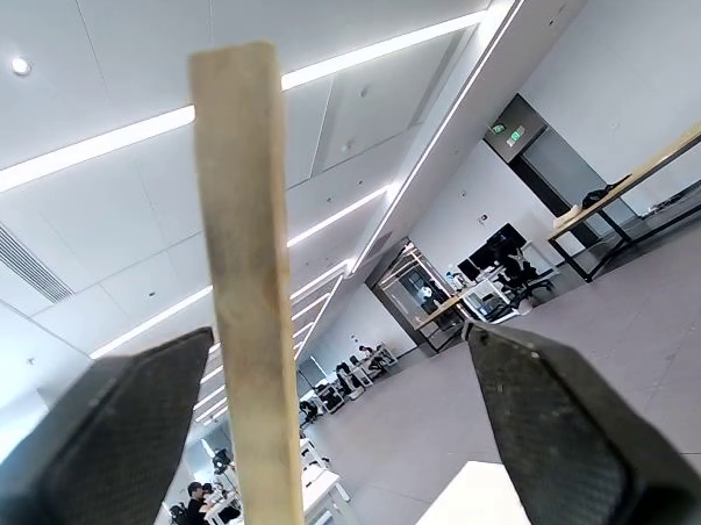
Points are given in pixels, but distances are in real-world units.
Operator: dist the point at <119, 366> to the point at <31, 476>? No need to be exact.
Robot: Looks like 22 mm.
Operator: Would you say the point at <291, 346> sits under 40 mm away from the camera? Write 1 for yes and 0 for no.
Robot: 0
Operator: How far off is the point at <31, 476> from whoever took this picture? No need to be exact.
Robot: Maybe 43 mm.
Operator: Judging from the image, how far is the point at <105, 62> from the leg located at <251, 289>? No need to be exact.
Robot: It's about 1930 mm.
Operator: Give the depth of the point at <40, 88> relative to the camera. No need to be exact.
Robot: Maybe 1434 mm.
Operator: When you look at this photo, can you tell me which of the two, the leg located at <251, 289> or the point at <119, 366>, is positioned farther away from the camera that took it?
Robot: The leg located at <251, 289>, by depth.
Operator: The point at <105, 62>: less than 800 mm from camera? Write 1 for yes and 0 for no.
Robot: 0
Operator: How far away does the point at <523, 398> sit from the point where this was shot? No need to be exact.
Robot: Estimated at 69 mm.
